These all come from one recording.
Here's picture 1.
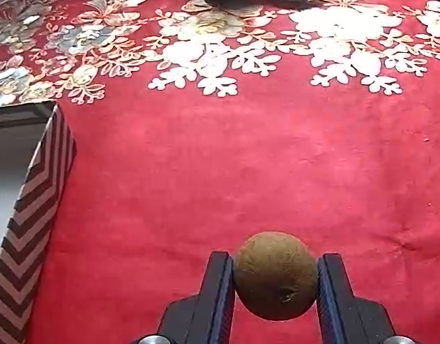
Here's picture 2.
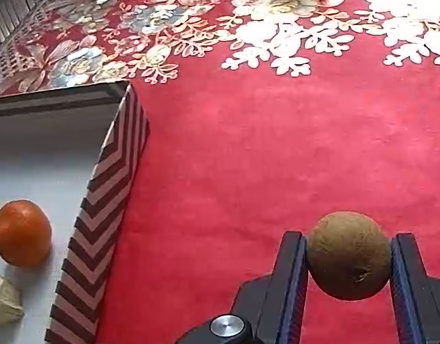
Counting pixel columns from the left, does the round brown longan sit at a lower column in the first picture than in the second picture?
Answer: Yes.
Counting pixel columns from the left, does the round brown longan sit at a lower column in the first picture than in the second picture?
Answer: Yes.
